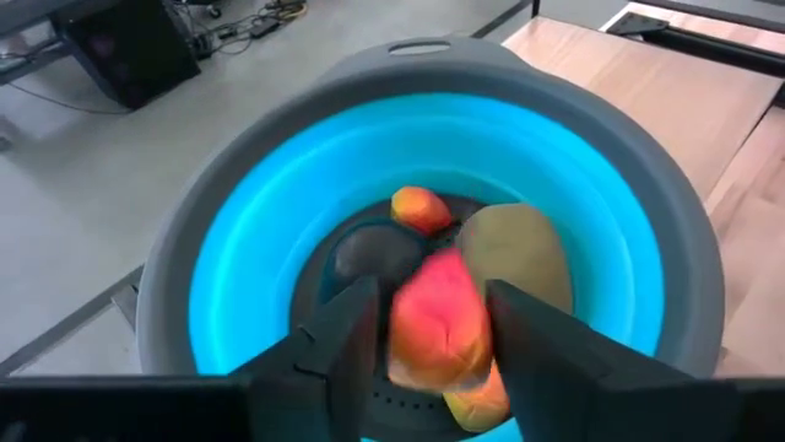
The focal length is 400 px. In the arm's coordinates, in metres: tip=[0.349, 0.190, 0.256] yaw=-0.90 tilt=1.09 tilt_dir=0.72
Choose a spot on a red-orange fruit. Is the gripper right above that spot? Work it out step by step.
Red-orange fruit: at (437, 325)
Spot straight below the gripper: (432, 294)
Error right in the image ≈ 0.000 m
Error up in the image ≈ -0.016 m
Image right, in the arm's axes = (cos(yaw), sin(yaw)) = (cos(-0.90), sin(-0.90)) = (0.622, -0.783)
Image up, in the arm's axes = (-sin(yaw), cos(yaw)) = (0.783, 0.622)
Move = error right · image right + error up · image up = 0.000 · (0.622, -0.783) + (-0.016) · (0.783, 0.622) = (-0.013, -0.010) m
Goal = tip + move = (0.349, 0.190) + (-0.013, -0.010) = (0.336, 0.180) m
Distance to move = √((-0.013)² + (-0.010)²) = 0.016 m
Lined up (within 0.02 m)? 0.016 < 0.02, so yes
